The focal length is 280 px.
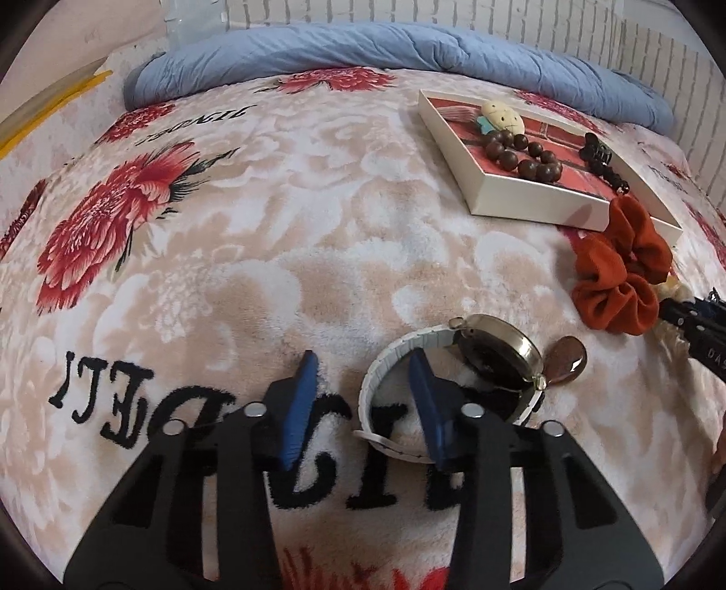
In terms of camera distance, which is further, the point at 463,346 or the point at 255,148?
the point at 255,148

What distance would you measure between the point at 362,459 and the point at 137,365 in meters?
0.129

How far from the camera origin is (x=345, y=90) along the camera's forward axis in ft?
1.280

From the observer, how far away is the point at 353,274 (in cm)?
15.2

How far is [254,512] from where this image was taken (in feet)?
0.127

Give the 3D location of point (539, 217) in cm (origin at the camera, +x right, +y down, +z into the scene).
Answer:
(13.5, -5.5, 17.9)

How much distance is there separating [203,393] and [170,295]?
2.74 inches

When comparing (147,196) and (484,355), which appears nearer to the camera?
(484,355)

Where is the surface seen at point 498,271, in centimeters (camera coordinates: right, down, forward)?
(8.2, -1.1, 15.7)

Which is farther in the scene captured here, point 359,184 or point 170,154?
point 170,154

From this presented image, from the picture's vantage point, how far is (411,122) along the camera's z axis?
0.284 meters

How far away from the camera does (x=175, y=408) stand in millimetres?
103

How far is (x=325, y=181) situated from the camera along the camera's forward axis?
0.206 m

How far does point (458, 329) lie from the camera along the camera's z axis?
11.1 cm

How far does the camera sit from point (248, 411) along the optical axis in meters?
0.071

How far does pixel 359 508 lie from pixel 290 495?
0.089ft

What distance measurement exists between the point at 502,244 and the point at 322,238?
0.388 feet

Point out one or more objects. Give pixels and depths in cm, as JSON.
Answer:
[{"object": "watch", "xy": [453, 371], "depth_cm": 12.1}, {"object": "bed", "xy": [272, 226], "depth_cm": 17.5}]
